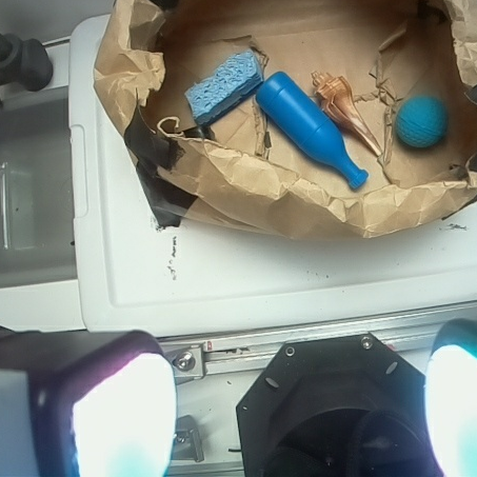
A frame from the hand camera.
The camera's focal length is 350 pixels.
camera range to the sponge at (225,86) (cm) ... 27.5
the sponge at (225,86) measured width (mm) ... 31
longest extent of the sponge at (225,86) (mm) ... 67
